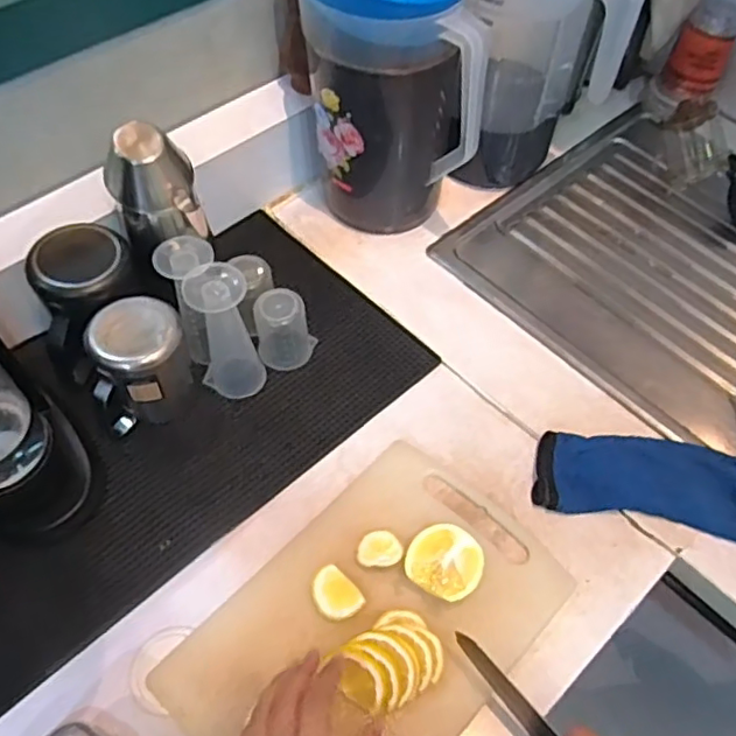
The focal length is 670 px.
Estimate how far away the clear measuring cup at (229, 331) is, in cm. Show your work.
Edge pixels: (207, 263), (241, 399)
Real size ≈ 13.0 cm
Size in pixels = sqrt((241 - 207)^2 + (399 - 263)^2) = 140 px
Distance = focal length * real size / size in pixels = 670 * 13.0 / 140 = 62.2 cm
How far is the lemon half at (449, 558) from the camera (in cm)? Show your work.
Edge pixels: (403, 564), (485, 564)
Real size ≈ 7.0 cm
Size in pixels = 485 - 403 = 82 px
Distance = focal length * real size / size in pixels = 670 * 7.0 / 82 = 57.2 cm
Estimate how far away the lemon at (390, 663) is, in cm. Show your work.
Edge pixels: (346, 697), (435, 633)
Real size ≈ 8.5 cm
Size in pixels = sqrt((435 - 346)^2 + (697 - 633)^2) = 110 px
Distance = focal length * real size / size in pixels = 670 * 8.5 / 110 = 51.8 cm
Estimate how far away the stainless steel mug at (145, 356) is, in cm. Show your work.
Edge pixels: (120, 298), (154, 423)
Real size ≈ 11.8 cm
Size in pixels = sqrt((154 - 120)^2 + (423 - 298)^2) = 130 px
Distance = focal length * real size / size in pixels = 670 * 11.8 / 130 = 60.8 cm
